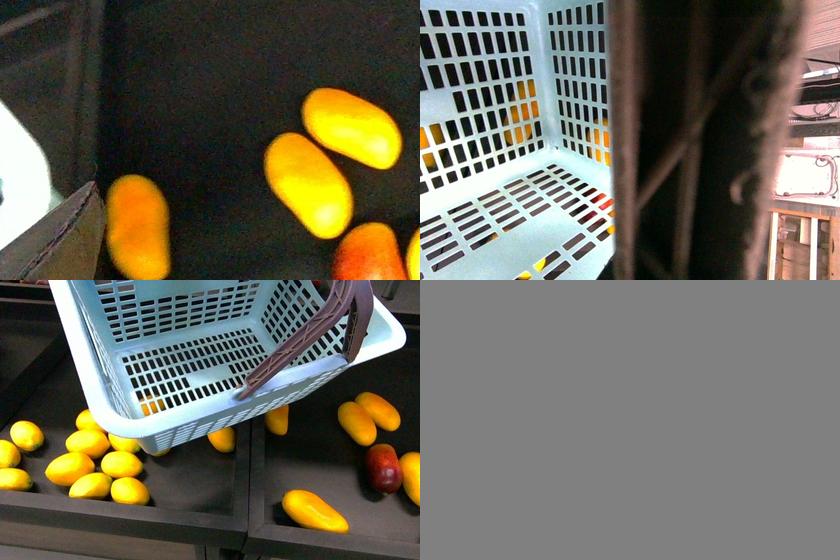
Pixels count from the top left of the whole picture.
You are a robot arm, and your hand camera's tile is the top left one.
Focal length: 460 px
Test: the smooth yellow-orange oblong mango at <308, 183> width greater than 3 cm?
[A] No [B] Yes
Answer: B
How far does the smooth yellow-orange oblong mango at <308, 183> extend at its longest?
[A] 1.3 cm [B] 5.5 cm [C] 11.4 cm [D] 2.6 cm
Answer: C
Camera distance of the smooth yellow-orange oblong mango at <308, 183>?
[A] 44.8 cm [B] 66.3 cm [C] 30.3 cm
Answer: A
